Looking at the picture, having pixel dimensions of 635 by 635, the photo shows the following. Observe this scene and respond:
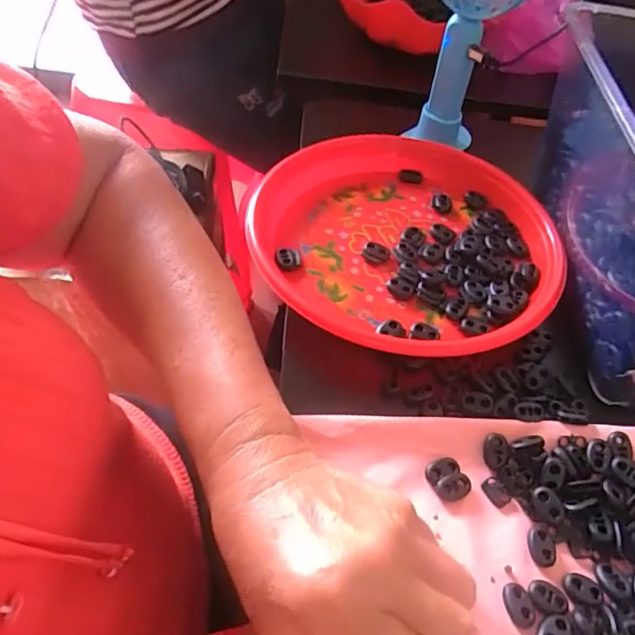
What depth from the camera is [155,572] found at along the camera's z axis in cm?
29.1

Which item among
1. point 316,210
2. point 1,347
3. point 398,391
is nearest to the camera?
point 1,347

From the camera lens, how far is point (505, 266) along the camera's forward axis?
15.58 inches

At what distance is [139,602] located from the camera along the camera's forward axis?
0.907 feet

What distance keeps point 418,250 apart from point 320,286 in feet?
0.281

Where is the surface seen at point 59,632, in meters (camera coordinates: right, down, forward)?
(-0.107, 0.134, 0.226)

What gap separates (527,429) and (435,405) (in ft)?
0.196

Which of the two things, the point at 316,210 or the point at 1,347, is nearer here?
the point at 1,347

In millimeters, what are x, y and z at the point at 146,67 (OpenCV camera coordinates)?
(-271, -407, 914)

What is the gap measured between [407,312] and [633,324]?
148 mm

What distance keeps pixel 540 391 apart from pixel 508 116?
36.1cm

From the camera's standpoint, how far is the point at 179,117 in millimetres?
927

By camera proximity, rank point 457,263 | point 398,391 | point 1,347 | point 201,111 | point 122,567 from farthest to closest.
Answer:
point 201,111 → point 457,263 → point 398,391 → point 122,567 → point 1,347

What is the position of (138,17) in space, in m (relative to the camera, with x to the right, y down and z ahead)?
(-0.255, -0.440, 0.827)

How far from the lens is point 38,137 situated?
29.2 cm

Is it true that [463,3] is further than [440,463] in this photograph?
Yes

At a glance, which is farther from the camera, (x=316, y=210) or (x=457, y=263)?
(x=316, y=210)

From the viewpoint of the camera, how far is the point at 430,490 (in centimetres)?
29.4

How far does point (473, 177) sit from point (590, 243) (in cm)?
13.5

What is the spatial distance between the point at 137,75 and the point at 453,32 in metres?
0.637

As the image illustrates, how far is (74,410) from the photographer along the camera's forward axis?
0.806 ft

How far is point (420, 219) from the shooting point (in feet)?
1.426

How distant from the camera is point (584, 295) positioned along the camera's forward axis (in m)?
0.359
